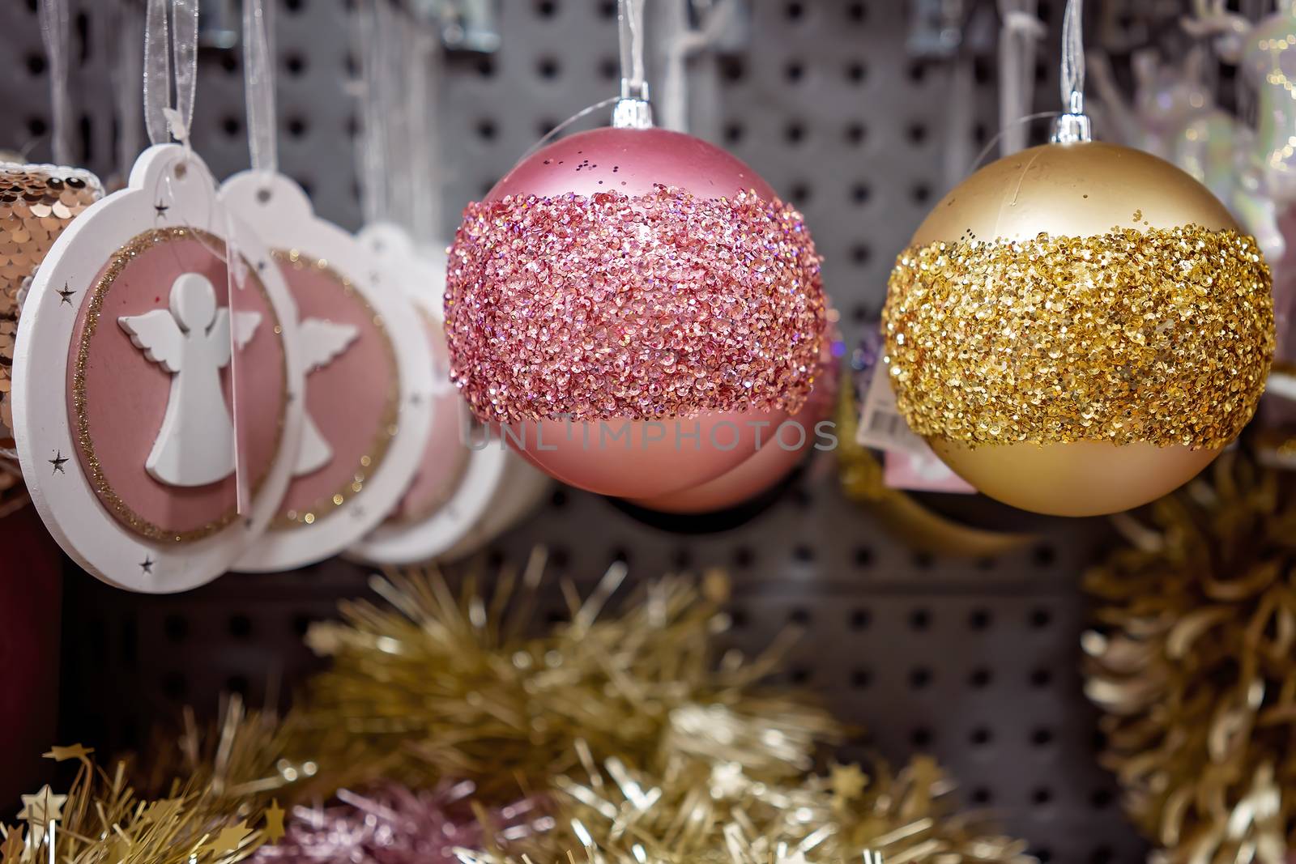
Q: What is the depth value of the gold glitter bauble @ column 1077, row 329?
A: 255 mm
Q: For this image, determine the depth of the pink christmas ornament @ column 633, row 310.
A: 253 mm
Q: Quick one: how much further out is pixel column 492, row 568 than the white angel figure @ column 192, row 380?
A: 142 mm
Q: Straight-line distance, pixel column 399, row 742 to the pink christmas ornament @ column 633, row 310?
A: 192 mm
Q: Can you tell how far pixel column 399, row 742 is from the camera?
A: 388 mm
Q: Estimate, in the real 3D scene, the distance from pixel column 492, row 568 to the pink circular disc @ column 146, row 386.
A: 173 mm
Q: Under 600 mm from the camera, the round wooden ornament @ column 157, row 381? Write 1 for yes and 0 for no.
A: 1
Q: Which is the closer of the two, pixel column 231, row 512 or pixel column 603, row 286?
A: Pixel column 603, row 286
